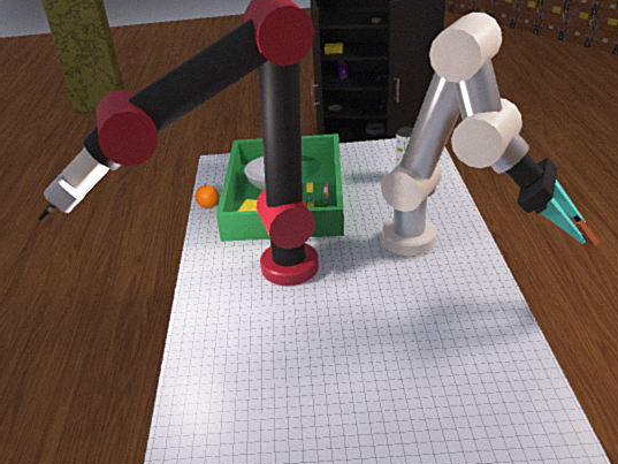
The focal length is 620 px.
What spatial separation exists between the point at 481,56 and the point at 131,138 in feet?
2.014

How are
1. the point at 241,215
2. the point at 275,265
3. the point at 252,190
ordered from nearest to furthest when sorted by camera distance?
the point at 275,265
the point at 241,215
the point at 252,190

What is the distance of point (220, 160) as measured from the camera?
1850 mm

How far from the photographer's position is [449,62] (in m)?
1.126

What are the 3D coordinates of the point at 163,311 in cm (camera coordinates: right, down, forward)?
(-56.3, 30.8, 235.8)

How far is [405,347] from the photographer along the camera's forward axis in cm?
116.8

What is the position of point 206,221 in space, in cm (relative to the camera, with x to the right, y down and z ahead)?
(-26.3, -2.6, 157.4)

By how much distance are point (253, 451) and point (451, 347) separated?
16.59 inches

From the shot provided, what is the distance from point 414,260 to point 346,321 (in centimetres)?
25.0

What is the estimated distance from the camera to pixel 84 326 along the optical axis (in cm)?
231.0

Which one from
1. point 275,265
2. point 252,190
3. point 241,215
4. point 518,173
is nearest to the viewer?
point 518,173

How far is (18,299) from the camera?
97.11 inches

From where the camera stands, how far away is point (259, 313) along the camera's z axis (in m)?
1.268

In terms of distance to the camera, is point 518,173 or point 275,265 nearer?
point 518,173

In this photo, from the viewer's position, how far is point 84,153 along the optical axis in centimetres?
107.8

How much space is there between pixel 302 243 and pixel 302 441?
43.5 cm

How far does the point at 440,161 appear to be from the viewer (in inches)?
69.19

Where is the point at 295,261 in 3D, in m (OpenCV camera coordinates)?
(-0.030, 0.065, 1.336)

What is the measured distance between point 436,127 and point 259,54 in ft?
1.243

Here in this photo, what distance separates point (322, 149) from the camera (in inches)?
70.25

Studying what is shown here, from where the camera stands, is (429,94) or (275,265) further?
(275,265)

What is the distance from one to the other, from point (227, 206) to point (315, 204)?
0.724ft
